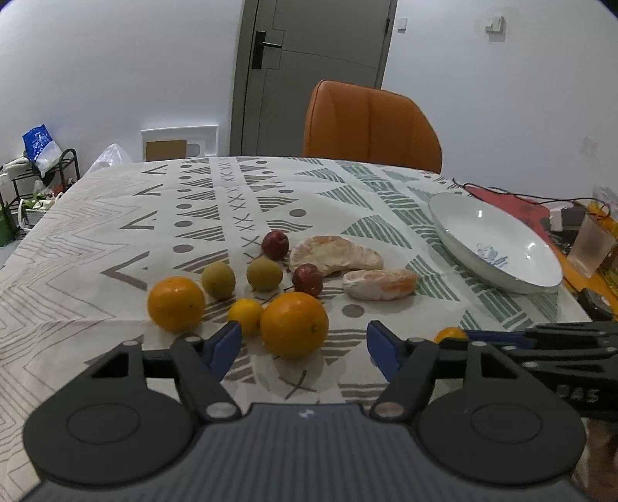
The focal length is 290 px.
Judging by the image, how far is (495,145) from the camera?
862 millimetres

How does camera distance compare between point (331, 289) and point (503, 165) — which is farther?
point (503, 165)

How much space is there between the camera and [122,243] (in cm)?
23.5

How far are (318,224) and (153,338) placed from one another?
201 millimetres

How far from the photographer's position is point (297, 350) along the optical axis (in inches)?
6.43

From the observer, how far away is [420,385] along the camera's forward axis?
0.069 m

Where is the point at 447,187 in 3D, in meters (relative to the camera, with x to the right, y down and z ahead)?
(0.268, -0.137, 0.491)

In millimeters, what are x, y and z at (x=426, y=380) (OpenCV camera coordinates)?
(34, 34, 72)

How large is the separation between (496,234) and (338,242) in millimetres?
264

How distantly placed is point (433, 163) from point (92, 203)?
87.2 cm

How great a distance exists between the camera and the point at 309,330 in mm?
162

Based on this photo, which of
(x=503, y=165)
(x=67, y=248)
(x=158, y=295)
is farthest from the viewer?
(x=503, y=165)

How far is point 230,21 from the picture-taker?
1109 millimetres

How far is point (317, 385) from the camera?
0.159 meters

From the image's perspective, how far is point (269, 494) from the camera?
0.118 ft

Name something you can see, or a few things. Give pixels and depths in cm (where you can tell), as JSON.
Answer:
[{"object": "large orange", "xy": [294, 324], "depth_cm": 16.0}, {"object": "glass", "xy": [590, 251]}, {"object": "small yellow citrus", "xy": [246, 316], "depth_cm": 17.5}, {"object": "orange chair", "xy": [371, 128], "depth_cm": 77.2}, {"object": "patterned tablecloth", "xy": [116, 232], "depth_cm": 24.8}]

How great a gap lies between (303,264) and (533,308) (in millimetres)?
262

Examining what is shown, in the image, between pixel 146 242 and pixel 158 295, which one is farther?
pixel 146 242
